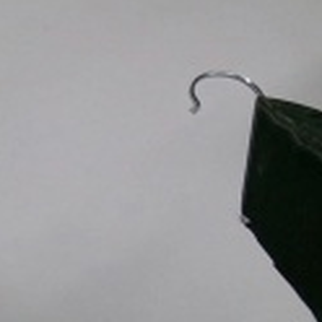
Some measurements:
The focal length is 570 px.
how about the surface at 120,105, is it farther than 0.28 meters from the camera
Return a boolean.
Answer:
true
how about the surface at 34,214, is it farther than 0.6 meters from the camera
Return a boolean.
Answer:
false
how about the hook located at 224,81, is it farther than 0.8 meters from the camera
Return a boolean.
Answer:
false
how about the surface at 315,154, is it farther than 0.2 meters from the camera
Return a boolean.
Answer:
false
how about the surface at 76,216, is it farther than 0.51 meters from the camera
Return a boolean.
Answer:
false
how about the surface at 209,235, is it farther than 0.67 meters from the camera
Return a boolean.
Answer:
false
